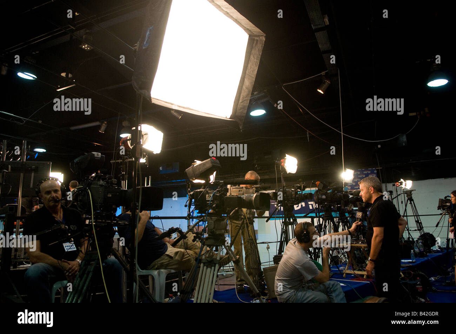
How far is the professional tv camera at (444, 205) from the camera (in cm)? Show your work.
Edges: (437, 206), (451, 206)
Actual span ~ 25.2 cm
Apparent span = 451 - 437 = 14 px
Focal length ~ 260 px
Depth = focal length * actual span / apparent span = 260 * 25.2 / 14 = 468.0 cm
